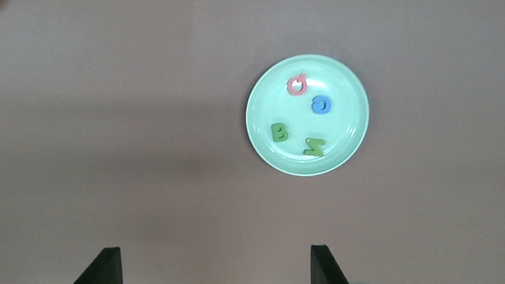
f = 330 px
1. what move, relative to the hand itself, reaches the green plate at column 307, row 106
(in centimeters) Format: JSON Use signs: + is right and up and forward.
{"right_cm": 13.2, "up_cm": 6.0, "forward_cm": 39.0}
